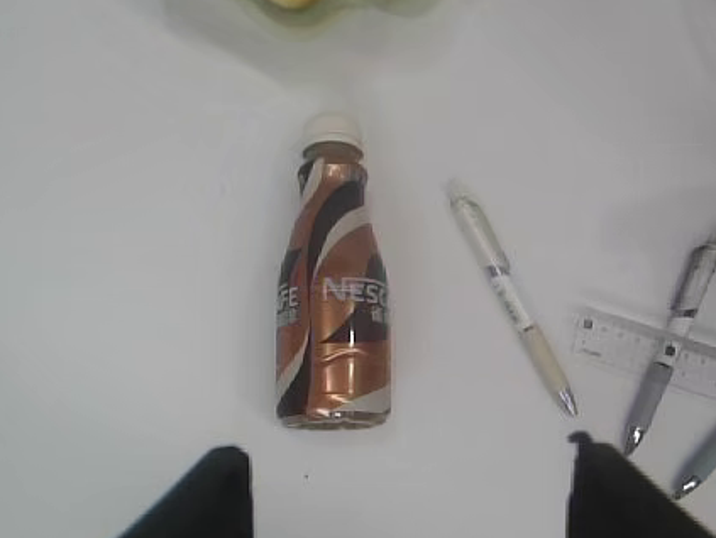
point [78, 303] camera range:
0.443 m
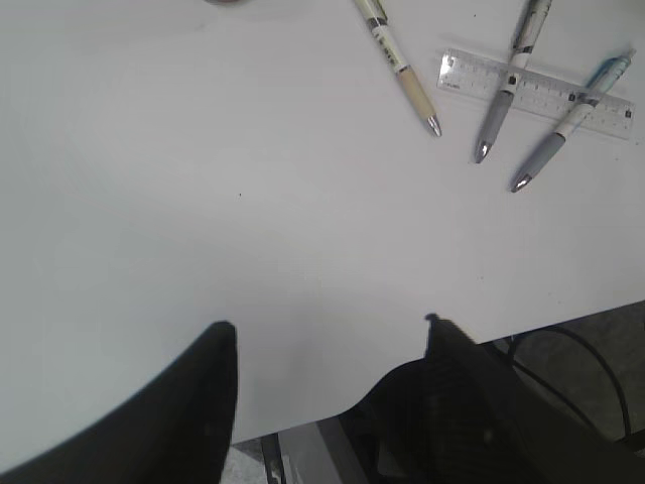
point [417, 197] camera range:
0.368 m
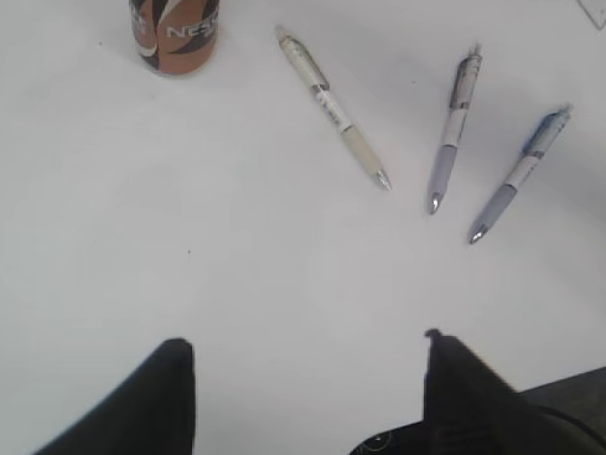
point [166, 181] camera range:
0.422 m
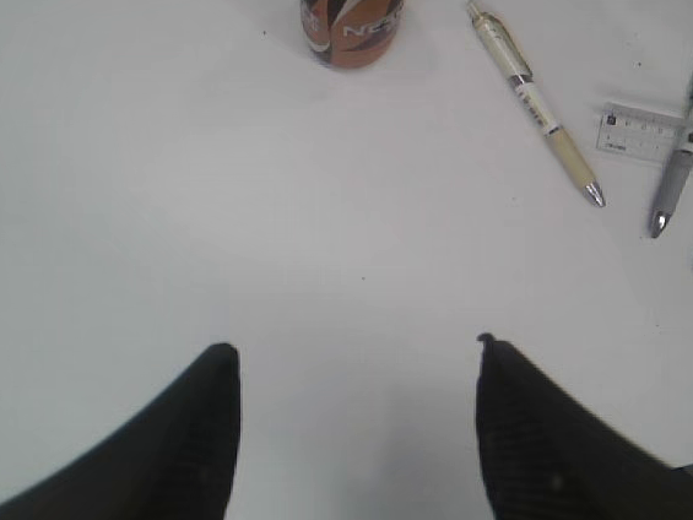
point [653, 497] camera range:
0.071 m
